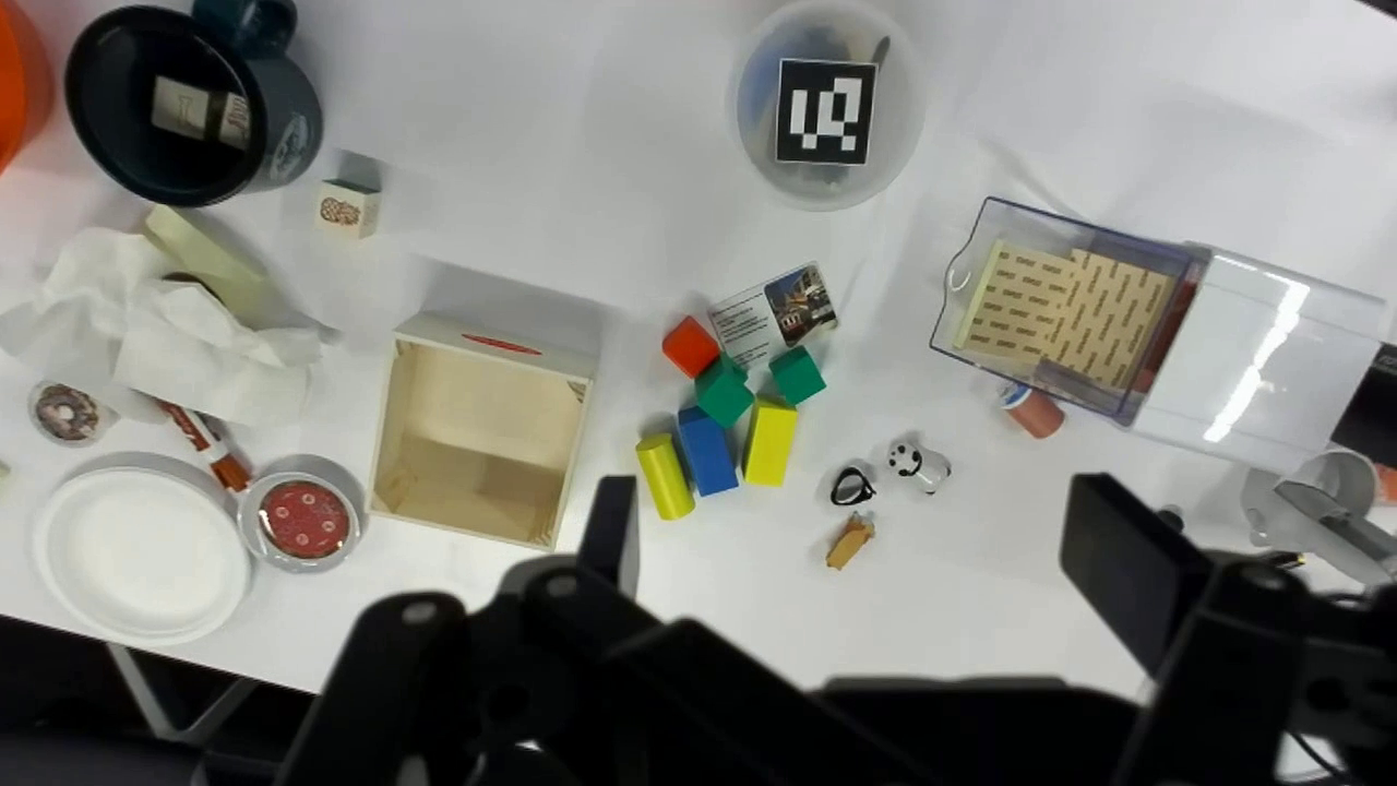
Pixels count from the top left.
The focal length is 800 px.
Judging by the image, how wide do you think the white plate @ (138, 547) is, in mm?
Roughly 151 mm

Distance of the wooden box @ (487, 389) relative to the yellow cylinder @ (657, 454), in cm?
Roughly 13.3 cm

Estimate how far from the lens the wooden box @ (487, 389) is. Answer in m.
Roughly 0.583 m

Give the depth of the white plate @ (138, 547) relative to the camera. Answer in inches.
Roughly 23.9 in

